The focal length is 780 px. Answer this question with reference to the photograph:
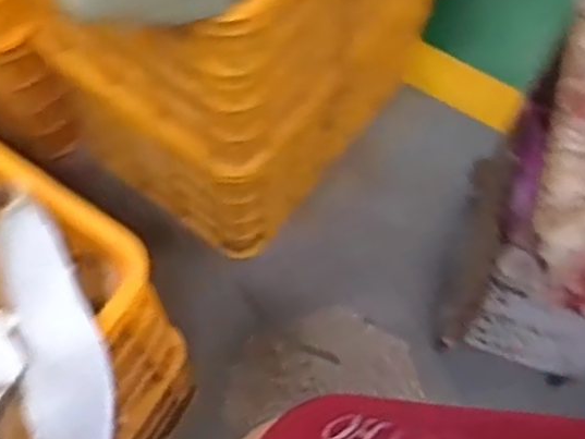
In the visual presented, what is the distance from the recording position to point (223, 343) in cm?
137.6

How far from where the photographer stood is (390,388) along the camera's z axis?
1412 millimetres

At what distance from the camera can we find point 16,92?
132.1 centimetres

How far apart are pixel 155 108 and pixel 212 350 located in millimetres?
469

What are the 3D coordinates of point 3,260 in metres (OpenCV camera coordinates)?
(-0.238, 0.034, 0.646)

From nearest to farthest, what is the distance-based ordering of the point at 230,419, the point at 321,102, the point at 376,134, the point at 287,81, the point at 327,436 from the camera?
the point at 327,436 → the point at 287,81 → the point at 321,102 → the point at 230,419 → the point at 376,134

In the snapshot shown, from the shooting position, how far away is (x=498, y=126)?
1.583 metres

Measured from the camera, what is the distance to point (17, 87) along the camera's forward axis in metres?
1.312

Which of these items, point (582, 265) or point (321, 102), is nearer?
point (582, 265)

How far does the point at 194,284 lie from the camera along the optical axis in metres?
1.359

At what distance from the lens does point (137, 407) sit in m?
1.072

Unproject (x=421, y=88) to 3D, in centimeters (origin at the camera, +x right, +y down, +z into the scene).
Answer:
(26.1, -26.5, 156.9)

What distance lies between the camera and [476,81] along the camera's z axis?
1577 millimetres

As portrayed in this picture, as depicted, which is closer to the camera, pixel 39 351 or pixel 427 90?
pixel 39 351

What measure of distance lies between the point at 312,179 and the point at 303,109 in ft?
1.392

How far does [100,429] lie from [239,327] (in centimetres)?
68.3

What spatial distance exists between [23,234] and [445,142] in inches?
42.94

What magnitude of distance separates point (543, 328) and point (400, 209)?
0.511m

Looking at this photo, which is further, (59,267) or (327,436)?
(59,267)

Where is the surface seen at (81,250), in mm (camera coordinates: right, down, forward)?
(-220, 31, 816)

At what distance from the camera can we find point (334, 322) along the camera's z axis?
1410 millimetres

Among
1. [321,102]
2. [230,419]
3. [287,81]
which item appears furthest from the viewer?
[230,419]

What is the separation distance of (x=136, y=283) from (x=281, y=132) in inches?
16.62
